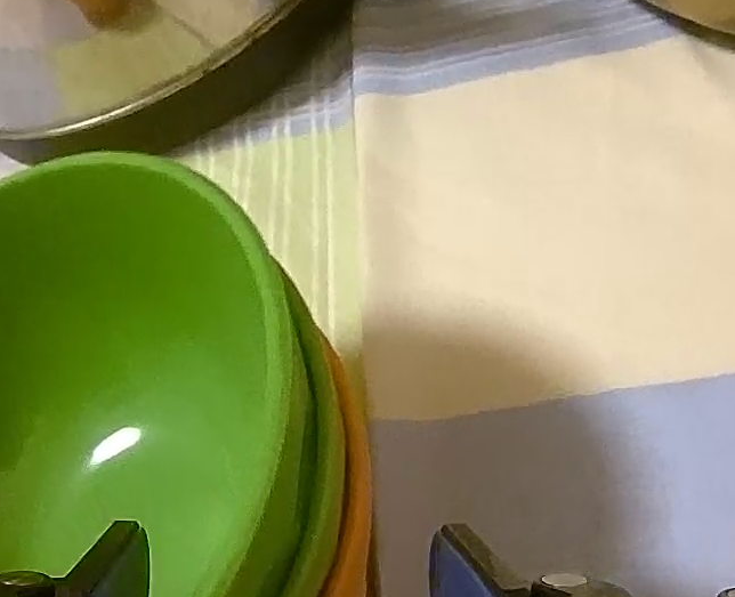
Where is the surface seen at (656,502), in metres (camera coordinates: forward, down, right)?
(0.224, 0.056, 0.081)

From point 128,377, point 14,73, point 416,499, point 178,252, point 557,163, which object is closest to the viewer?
point 178,252

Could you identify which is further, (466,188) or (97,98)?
(97,98)

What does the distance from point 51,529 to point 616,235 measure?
19.7cm

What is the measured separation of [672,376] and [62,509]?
0.576 feet

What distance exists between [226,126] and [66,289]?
0.646 ft

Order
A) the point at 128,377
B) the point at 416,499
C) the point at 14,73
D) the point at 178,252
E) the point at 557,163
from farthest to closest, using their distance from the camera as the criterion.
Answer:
the point at 14,73, the point at 557,163, the point at 416,499, the point at 128,377, the point at 178,252

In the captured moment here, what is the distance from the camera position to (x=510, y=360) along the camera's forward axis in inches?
10.45

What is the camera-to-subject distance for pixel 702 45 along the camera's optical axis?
0.312 metres

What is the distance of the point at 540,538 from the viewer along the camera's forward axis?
230 mm

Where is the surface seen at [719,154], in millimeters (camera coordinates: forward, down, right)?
(281, -51, 125)

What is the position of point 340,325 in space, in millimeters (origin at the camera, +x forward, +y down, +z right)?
(295, 9, -9)

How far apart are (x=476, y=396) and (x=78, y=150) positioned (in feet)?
0.740

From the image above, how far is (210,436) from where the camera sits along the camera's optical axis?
0.640 feet

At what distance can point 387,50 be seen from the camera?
0.371 meters

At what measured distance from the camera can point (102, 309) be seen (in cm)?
20.0

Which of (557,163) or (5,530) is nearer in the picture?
(5,530)

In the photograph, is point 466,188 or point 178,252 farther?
point 466,188

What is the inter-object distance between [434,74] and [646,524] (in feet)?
0.685

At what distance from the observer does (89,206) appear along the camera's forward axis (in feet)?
0.608

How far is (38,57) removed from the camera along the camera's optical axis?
34.3cm

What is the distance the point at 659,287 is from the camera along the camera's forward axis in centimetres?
26.1

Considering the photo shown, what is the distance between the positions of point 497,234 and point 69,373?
15.5cm
